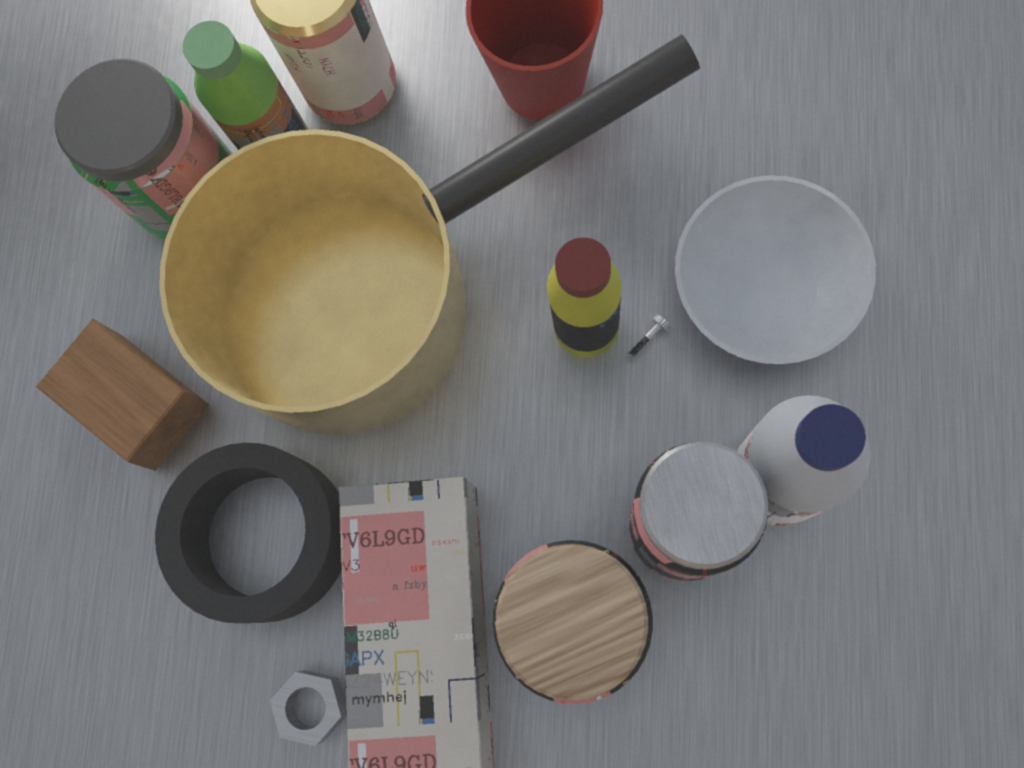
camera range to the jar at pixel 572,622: 53.7 centimeters
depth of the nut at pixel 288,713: 63.8 centimeters
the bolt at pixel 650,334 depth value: 67.4 centimeters
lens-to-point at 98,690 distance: 66.5 centimeters
